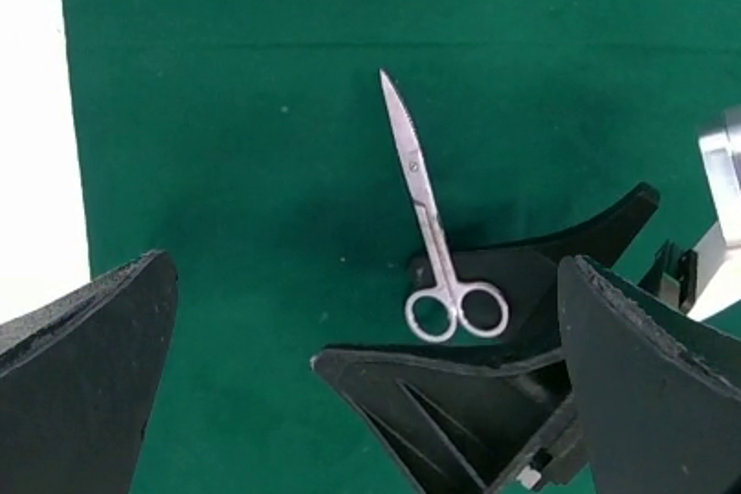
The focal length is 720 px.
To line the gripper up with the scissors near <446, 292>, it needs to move 3 centimetres right.
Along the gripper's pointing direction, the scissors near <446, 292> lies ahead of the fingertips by 10 centimetres.
